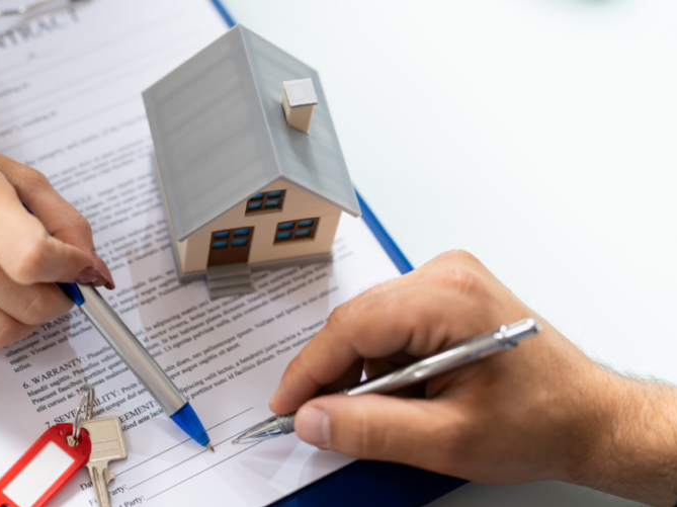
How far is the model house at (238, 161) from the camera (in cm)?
72.3
